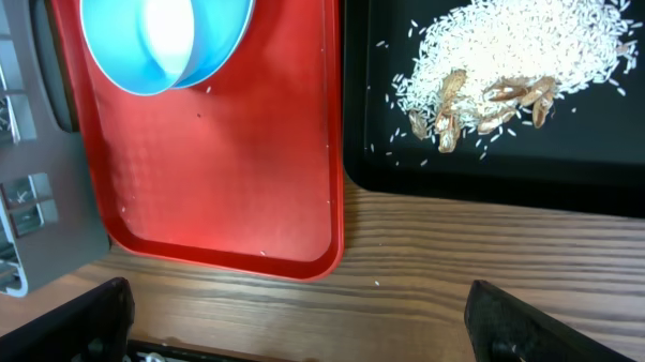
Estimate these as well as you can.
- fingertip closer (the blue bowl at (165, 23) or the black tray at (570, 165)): black tray
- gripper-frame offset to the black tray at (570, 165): right: 0.196 m, then down: 0.031 m, then forward: 0.158 m
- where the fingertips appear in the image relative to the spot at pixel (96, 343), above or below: above
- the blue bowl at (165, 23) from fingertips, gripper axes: left: 0.129 m, then up: 0.061 m, then forward: 0.284 m
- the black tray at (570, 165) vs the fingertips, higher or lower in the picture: higher
